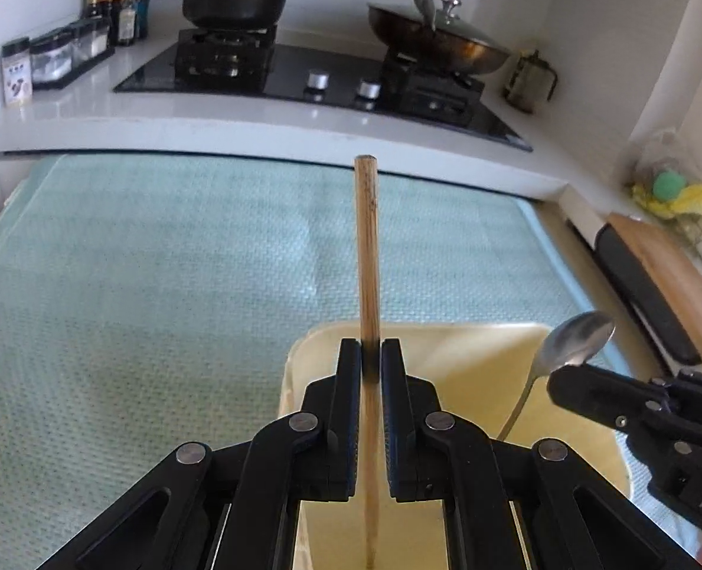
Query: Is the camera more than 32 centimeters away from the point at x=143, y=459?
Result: no
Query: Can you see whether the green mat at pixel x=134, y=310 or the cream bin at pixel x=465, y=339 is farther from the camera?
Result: the green mat
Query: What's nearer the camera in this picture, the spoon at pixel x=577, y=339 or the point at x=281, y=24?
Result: the spoon at pixel x=577, y=339
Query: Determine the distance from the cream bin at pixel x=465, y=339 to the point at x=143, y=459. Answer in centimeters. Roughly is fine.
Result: about 22 centimeters
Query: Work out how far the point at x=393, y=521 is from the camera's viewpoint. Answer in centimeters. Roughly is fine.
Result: about 21 centimeters
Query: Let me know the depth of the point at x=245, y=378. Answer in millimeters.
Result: about 265 millimeters
